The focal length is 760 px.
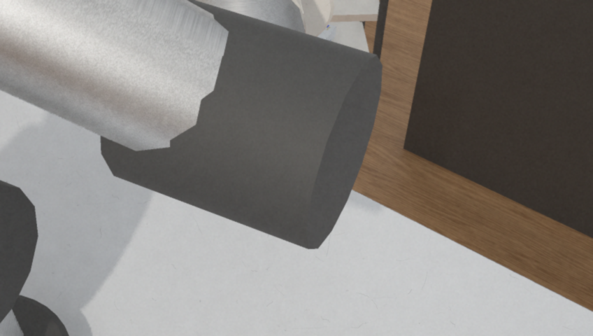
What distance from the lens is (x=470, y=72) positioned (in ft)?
5.23

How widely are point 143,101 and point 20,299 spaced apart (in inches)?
10.00

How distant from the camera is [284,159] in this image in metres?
0.29

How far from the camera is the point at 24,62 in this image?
27.8cm

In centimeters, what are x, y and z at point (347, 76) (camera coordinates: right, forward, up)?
(1.9, 29.3, 3.5)

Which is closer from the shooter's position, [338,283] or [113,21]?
[113,21]

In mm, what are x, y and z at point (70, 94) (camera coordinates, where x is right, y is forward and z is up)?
(-85, 287, 27)

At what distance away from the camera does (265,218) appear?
0.30 meters

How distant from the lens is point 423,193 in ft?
5.81

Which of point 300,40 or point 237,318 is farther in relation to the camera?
point 237,318

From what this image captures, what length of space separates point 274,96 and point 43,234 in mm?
335

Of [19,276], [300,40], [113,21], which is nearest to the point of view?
[113,21]

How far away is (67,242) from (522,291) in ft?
1.08

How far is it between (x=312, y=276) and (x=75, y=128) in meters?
0.24

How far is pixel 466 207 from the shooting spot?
1.75m

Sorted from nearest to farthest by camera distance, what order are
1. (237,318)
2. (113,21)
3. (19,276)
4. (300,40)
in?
1. (113,21)
2. (300,40)
3. (19,276)
4. (237,318)

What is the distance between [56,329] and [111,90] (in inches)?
9.46

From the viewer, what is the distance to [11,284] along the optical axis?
1.227ft

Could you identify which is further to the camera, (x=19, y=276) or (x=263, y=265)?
(x=263, y=265)

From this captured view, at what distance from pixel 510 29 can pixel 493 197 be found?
0.45 meters

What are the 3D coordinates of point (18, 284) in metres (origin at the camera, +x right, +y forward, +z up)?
(-0.138, 0.380, -0.058)

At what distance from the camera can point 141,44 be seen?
28.5cm

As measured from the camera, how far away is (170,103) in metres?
0.29
